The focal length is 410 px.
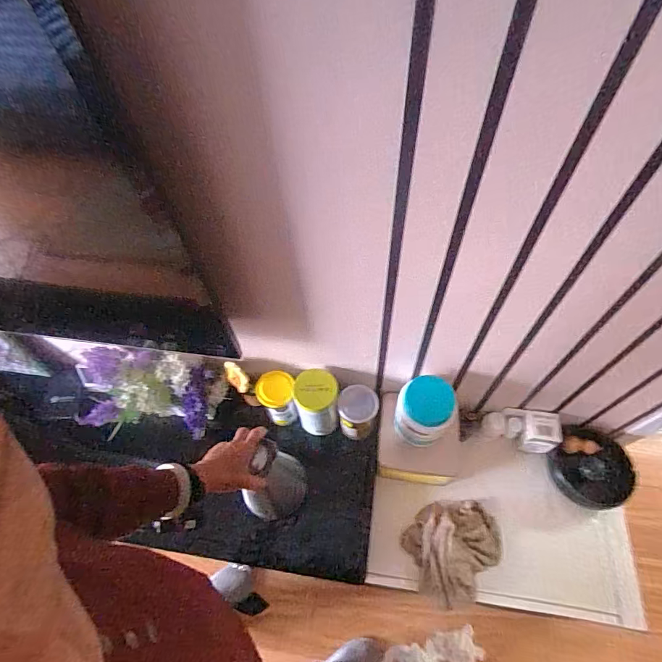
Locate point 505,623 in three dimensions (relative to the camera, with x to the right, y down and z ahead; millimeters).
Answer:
(504, 843, 1172)

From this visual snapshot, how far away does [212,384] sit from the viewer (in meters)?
0.937

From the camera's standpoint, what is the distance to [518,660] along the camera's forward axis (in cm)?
112.9

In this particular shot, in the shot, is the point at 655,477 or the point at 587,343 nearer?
the point at 587,343

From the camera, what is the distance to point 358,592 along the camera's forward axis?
47.42 inches

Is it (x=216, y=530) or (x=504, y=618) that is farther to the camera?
(x=504, y=618)

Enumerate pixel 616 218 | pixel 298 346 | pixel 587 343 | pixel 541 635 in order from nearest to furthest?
pixel 616 218 < pixel 587 343 < pixel 298 346 < pixel 541 635

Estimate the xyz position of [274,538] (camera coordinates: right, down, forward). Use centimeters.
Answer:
(-12.4, 45.9, 90.0)

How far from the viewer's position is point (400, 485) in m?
1.014

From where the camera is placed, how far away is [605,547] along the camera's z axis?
0.889 m

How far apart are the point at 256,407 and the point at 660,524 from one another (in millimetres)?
1297

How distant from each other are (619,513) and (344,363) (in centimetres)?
70.1

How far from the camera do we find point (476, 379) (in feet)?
2.844

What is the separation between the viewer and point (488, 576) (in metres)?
0.900

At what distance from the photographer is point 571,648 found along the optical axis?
44.32 inches

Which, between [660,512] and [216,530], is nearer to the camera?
[216,530]

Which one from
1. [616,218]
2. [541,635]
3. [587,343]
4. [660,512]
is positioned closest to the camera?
[616,218]

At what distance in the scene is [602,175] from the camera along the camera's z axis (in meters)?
0.433

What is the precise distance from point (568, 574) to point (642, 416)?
0.380 meters

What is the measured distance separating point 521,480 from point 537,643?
1.807ft

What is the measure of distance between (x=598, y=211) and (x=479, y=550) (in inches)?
29.31

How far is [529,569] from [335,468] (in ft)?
1.566

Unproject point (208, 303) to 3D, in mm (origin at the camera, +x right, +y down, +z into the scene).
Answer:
(-222, -49, 736)
